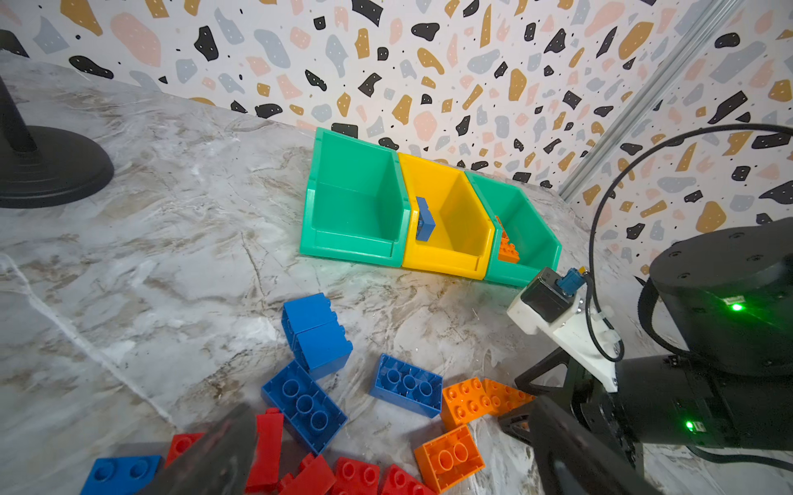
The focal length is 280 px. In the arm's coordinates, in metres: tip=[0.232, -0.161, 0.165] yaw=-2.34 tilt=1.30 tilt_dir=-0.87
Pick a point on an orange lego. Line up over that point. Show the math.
Orange lego: at (447, 458)
Spot straight below the gripper: (322, 484)
Error right in the image ~ 0.098 m
Error up in the image ~ 0.024 m
Image right, in the arm's axes = (cos(yaw), sin(yaw)) = (cos(-2.34), sin(-2.34)) = (-0.696, -0.718)
Image up, in the arm's axes = (-sin(yaw), cos(yaw)) = (0.718, -0.696)
Move = error right * image right + error up * image up = 0.098 * (-0.696, -0.718) + 0.024 * (0.718, -0.696) = (-0.051, -0.087) m
Goal = tip + move = (0.232, -0.161) + (-0.051, -0.087) = (0.181, -0.248) m
Length of the move = sqrt((-0.051)**2 + (-0.087)**2) = 0.101 m
Lined up to begin with (within 0.02 m)? 0.101 >= 0.02, so no
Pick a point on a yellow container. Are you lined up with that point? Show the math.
Yellow container: at (455, 234)
Spot straight below the gripper: (322, 484)
Error right in the image ~ 0.156 m
Error up in the image ~ 0.307 m
Image right, in the arm's axes = (cos(yaw), sin(yaw)) = (cos(-2.34), sin(-2.34)) = (-0.696, -0.718)
Image up, in the arm's axes = (-sin(yaw), cos(yaw)) = (0.718, -0.696)
Move = error right * image right + error up * image up = 0.156 * (-0.696, -0.718) + 0.307 * (0.718, -0.696) = (0.112, -0.326) m
Goal = tip + move = (0.232, -0.161) + (0.112, -0.326) = (0.344, -0.487) m
Length of the move = sqrt(0.112**2 + (-0.326)**2) = 0.345 m
Lined up (within 0.02 m)? 0.345 >= 0.02, so no
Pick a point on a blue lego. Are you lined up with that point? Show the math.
Blue lego: at (406, 385)
Spot straight below the gripper: (322, 484)
Error right in the image ~ 0.068 m
Error up in the image ~ 0.077 m
Image right, in the arm's axes = (cos(yaw), sin(yaw)) = (cos(-2.34), sin(-2.34)) = (-0.696, -0.718)
Image up, in the arm's axes = (-sin(yaw), cos(yaw)) = (0.718, -0.696)
Move = error right * image right + error up * image up = 0.068 * (-0.696, -0.718) + 0.077 * (0.718, -0.696) = (0.008, -0.102) m
Goal = tip + move = (0.232, -0.161) + (0.008, -0.102) = (0.240, -0.263) m
Length of the move = sqrt(0.008**2 + (-0.102)**2) = 0.102 m
Lined up (within 0.02 m)? 0.102 >= 0.02, so no
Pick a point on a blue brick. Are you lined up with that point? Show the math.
Blue brick: at (119, 475)
Spot straight below the gripper: (322, 484)
Error right in the image ~ -0.112 m
Error up in the image ~ -0.001 m
Image right, in the arm's axes = (cos(yaw), sin(yaw)) = (cos(-2.34), sin(-2.34)) = (-0.696, -0.718)
Image up, in the arm's axes = (-sin(yaw), cos(yaw)) = (0.718, -0.696)
Move = error right * image right + error up * image up = -0.112 * (-0.696, -0.718) + (-0.001) * (0.718, -0.696) = (0.077, 0.081) m
Goal = tip + move = (0.232, -0.161) + (0.077, 0.081) = (0.309, -0.080) m
Length of the move = sqrt(0.077**2 + 0.081**2) = 0.112 m
Lined up (within 0.02 m)? 0.112 >= 0.02, so no
